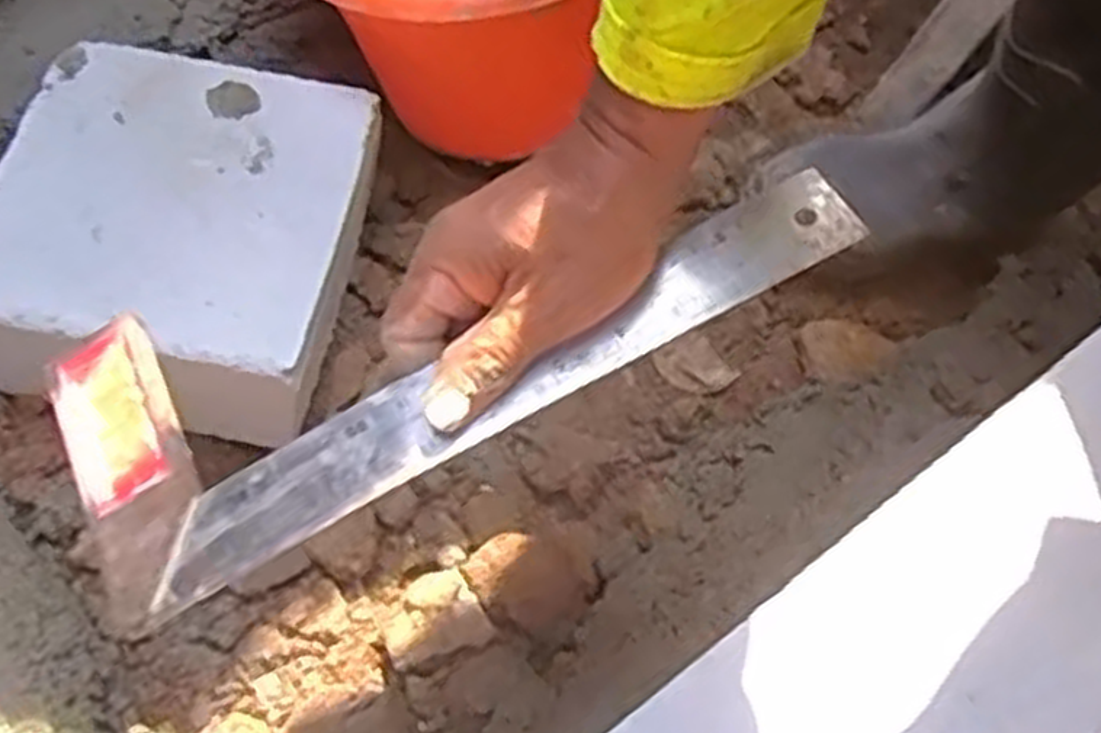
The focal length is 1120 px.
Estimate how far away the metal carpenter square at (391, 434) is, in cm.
42.7
